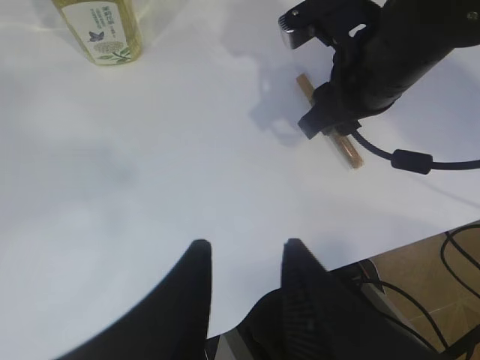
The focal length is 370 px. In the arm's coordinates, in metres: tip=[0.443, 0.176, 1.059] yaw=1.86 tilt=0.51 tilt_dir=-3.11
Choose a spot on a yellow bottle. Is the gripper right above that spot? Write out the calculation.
Yellow bottle: pixel (103, 26)
Where the gripper would land: (206, 228)
Gap right in the picture ≈ -0.100 m
Gap up in the picture ≈ 0.183 m
Picture right, in the arm's axes = (cos(yaw), sin(yaw)) = (cos(1.86), sin(1.86)) = (-0.285, 0.958)
Picture up, in the arm's axes = (-sin(yaw), cos(yaw)) = (-0.958, -0.285)
Move = gap right * picture right + gap up * picture up = -0.100 * (-0.285, 0.958) + 0.183 * (-0.958, -0.285) = (-0.147, -0.148) m
Goal = tip + move = (0.443, 0.176) + (-0.147, -0.148) = (0.296, 0.028) m
Length of the move = sqrt((-0.147)^2 + (-0.148)^2) = 0.209 m
Lined up (within 0.02 m)? 0.209 >= 0.02, so no
